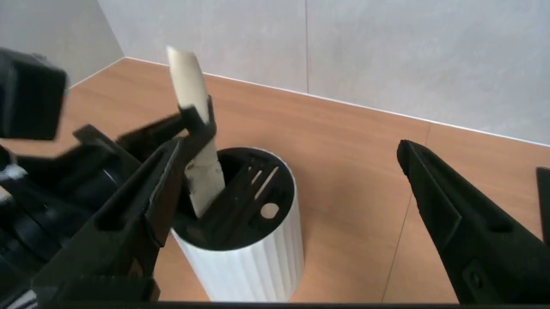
**How far does point (388, 199) lie from the point of view of this shot (cm)? Return JSON.**
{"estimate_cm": 54}

**Point (531, 184) from the white ribbed holder at (249, 249), distance (cm)? Return JSON.**
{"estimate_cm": 57}

**the camera and the white ribbed holder at (249, 249) more than 14 cm apart? Return JSON.**
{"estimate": true}

**What's the distance from my viewpoint to point (533, 155) (cm)? Return JSON.**
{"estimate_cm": 57}

**Which is further into the scene, point (515, 147) or point (119, 66)? Return JSON.**
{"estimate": "point (119, 66)"}

